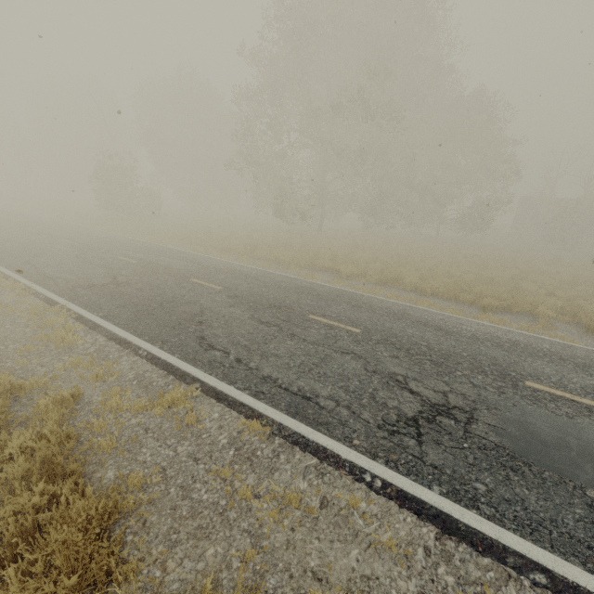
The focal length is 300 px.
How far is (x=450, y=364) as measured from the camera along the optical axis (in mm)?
6371

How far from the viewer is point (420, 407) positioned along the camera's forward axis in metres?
5.00

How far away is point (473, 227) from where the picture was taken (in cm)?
2739

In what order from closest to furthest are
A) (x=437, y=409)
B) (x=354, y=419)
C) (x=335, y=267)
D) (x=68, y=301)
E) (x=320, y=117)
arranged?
1. (x=354, y=419)
2. (x=437, y=409)
3. (x=68, y=301)
4. (x=335, y=267)
5. (x=320, y=117)

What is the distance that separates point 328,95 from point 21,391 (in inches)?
1035

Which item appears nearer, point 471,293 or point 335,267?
point 471,293

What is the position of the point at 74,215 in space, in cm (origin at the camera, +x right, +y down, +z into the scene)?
(-1930, -705, 2578)

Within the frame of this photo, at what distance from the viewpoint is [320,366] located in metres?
5.99

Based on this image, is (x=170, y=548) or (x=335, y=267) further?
(x=335, y=267)

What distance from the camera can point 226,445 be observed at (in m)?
4.24

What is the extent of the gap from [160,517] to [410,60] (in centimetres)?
2920

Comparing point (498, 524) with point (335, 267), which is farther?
point (335, 267)

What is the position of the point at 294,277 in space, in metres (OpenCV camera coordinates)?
(-0.10, -0.80, 12.50)

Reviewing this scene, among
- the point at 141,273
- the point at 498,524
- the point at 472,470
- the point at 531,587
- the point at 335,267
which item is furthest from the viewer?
the point at 335,267

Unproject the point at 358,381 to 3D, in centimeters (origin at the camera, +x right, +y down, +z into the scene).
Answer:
(116, 159, 557)

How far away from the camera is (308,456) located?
412cm

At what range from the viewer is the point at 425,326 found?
8352mm

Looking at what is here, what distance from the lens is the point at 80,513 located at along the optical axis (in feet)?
9.48

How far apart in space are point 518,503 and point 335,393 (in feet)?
8.87
